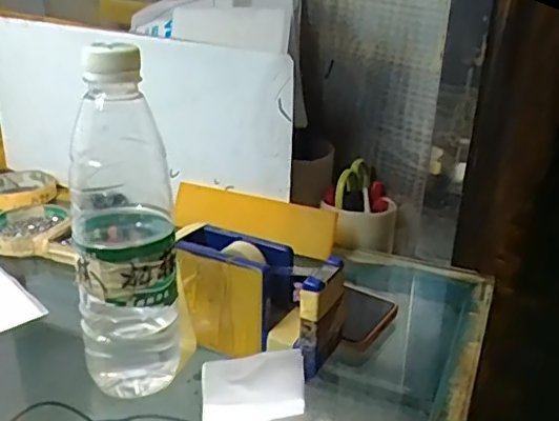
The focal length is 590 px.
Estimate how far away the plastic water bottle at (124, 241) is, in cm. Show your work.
Opposite edges: (108, 42), (135, 399)
Actual size ≈ 23.4 cm
Size in the image = √((135 − 108)² + (399 − 42)²) = 358 px
Depth = focal length × actual size / size in the image = 590 × 23.4 / 358 = 38.6 cm
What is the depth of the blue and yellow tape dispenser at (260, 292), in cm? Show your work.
Opposite edges: (180, 280), (344, 321)
Actual size ≈ 12.5 cm
Size in the image = √((344 − 180)² + (321 − 280)²) = 169 px
Depth = focal length × actual size / size in the image = 590 × 12.5 / 169 = 43.6 cm
